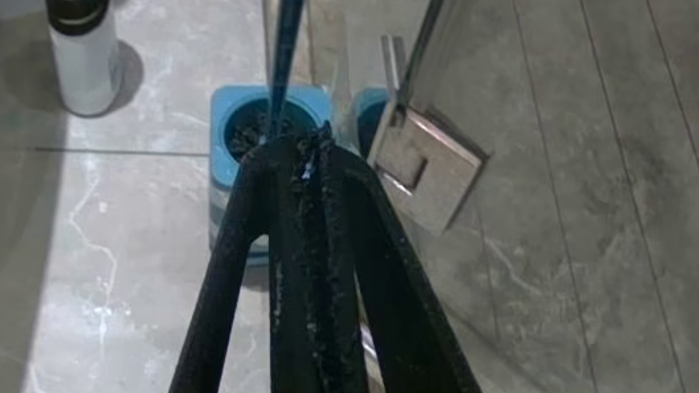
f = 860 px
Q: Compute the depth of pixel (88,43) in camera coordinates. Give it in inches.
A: That's 28.7 inches.
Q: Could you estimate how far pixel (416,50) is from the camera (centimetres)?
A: It's about 46.3 centimetres away.
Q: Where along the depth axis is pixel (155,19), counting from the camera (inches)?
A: 35.0 inches, roughly.
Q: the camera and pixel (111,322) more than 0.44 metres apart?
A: Yes
